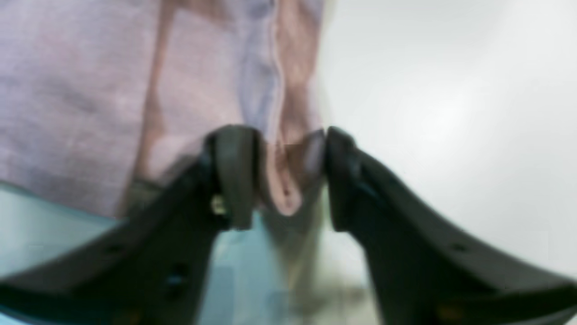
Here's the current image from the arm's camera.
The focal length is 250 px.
> If I'm looking through this camera, how far away is the point at (419, 59), in cm? Answer in JSON.
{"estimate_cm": 11.2}
> How far is the point at (94, 193) from me, looking through this camera, in cm? Answer in JSON.
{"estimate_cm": 10.6}
> How far does the camera sit from the t-shirt at (68, 90), in cm? Answer in JSON.
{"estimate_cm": 10.5}
> Length of the straight line joining the point at (89, 64) and the t-shirt at (68, 90), in cm? Answer in JSON.
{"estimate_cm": 1.4}
> Which object, the point at (488, 267) or the point at (383, 22), has more distance to the camera? Answer in JSON.
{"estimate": "point at (383, 22)"}
